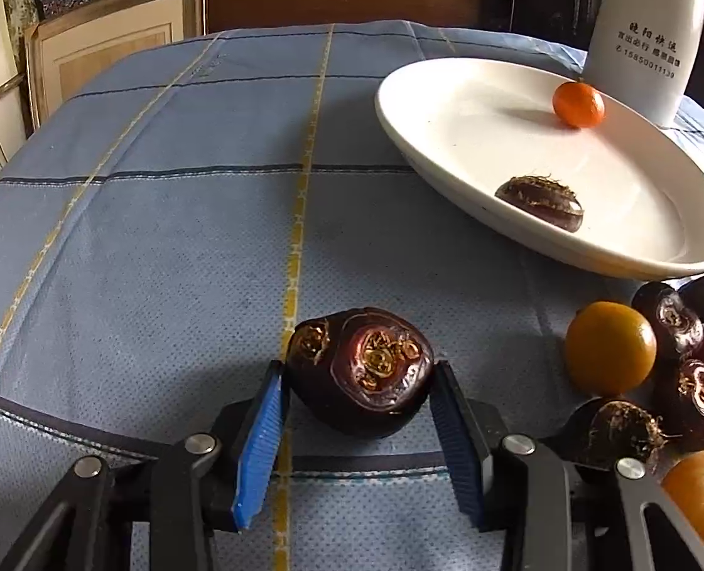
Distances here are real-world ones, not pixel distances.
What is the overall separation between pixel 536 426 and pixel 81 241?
0.24 meters

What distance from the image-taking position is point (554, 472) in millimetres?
65

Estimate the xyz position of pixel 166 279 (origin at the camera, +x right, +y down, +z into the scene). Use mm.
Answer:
(-86, -2, 165)

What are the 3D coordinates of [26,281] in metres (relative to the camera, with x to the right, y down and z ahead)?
(-0.182, -0.001, 0.160)

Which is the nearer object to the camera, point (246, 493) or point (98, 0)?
point (246, 493)

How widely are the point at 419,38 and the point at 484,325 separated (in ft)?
1.45

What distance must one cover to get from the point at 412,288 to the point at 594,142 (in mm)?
226

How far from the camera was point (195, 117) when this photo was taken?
270 millimetres

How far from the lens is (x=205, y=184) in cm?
21.1

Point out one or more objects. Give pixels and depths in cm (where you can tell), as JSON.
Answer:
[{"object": "tall white thermos jug", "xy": [652, 13]}, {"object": "blue checked cloth", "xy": [174, 239], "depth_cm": 18.2}, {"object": "dark brown water chestnut", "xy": [363, 368]}, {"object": "white oval plate", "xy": [444, 127], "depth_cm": 24.4}]

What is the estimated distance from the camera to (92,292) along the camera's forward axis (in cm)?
15.9

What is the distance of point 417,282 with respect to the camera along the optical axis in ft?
0.55

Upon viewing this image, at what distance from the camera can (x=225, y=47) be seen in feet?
1.32

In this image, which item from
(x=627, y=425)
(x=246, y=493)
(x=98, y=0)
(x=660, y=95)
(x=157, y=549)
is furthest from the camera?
(x=98, y=0)

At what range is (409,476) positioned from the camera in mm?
115

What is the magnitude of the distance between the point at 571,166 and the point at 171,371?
0.27 metres

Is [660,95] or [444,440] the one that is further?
[660,95]

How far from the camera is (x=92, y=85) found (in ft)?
1.13
